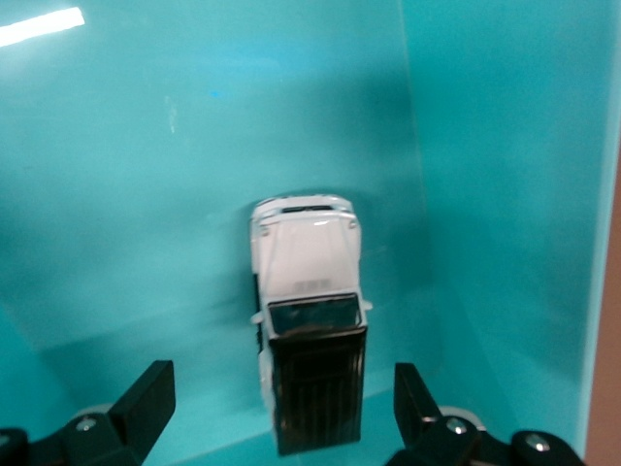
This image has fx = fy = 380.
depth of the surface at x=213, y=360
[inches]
Around 8.6 inches.
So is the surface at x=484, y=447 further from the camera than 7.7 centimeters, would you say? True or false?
true
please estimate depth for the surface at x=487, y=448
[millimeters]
Depth: 100 millimeters.
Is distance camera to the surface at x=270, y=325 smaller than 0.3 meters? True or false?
true
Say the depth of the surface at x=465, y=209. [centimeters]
Somewhere near 17.3 centimeters.
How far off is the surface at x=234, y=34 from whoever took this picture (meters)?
Depth: 0.159 meters.
